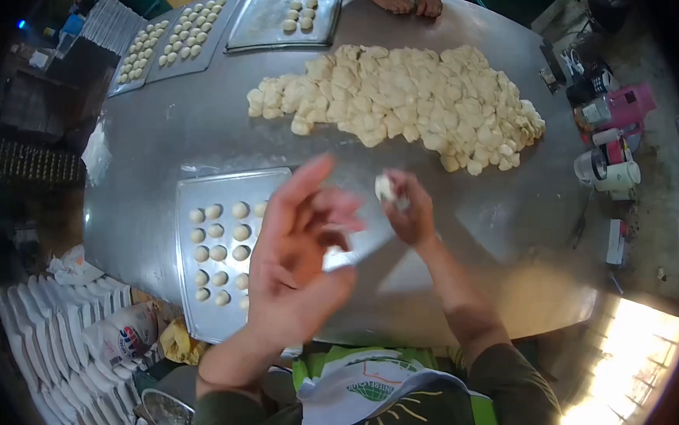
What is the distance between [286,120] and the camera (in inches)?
22.11

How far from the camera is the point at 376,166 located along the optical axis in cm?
54.3

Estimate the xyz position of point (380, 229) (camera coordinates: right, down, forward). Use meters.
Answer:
(0.096, 0.039, 0.549)

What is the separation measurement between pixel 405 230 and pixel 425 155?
0.240 metres

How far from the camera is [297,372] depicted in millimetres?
487

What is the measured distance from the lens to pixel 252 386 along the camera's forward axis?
245 mm

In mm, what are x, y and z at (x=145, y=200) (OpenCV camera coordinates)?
(-616, -41, 572)

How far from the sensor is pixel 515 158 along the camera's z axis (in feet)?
1.674

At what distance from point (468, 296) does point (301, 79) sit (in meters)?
0.598

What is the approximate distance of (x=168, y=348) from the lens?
1153 millimetres

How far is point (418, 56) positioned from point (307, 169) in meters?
0.557

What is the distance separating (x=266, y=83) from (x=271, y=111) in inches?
3.23

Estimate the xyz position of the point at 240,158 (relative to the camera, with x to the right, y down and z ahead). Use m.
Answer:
(-0.251, -0.136, 0.557)

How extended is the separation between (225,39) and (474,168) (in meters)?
0.834

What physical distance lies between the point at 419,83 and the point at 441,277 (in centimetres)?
42.7

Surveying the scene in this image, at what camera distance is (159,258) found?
56.7 cm

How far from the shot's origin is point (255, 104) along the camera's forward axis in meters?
0.526

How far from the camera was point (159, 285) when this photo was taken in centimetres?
56.9
